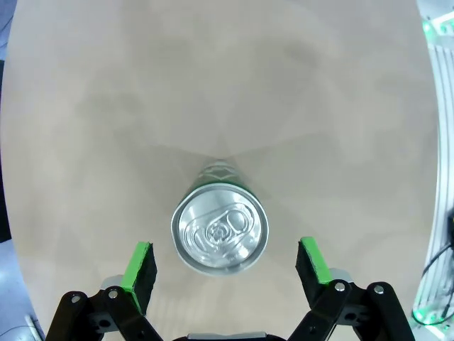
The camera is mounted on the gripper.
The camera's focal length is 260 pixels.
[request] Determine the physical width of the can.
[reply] Approximately 5.1 cm.
